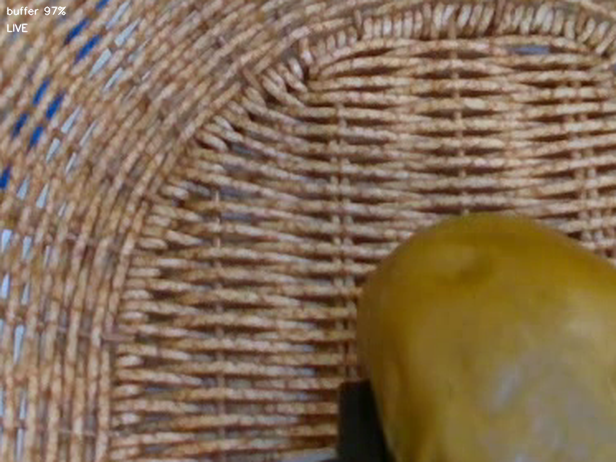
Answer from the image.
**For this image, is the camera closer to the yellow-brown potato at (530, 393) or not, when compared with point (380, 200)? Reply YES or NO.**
YES

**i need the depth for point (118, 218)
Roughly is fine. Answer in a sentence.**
It's roughly 0.23 m from the lens.

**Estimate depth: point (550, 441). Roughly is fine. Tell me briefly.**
0.14 m from the camera.

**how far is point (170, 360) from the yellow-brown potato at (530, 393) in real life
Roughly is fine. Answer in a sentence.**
I'd say 0.10 m.

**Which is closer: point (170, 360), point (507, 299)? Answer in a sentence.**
Point (507, 299) is the nearer one.

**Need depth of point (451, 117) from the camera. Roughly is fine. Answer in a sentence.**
It's about 0.24 m away.

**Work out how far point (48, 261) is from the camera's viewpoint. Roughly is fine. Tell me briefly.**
Around 0.22 m.

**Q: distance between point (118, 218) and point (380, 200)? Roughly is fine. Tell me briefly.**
approx 0.06 m

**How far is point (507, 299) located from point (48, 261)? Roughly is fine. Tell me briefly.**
Approximately 0.11 m.

